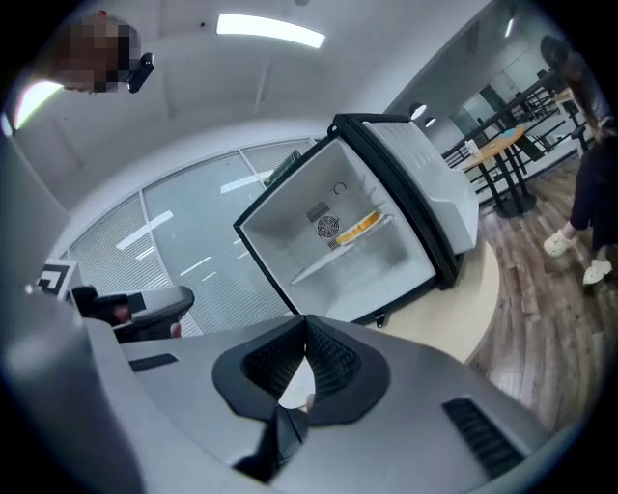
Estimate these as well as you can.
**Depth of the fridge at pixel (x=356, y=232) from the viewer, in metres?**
0.372 metres

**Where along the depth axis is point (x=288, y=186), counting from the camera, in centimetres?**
38.2 centimetres

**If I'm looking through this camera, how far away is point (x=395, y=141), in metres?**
0.303 metres

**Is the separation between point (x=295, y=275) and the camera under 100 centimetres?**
Yes

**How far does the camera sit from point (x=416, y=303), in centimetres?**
31.7 centimetres

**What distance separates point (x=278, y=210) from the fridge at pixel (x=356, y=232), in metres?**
0.261 metres

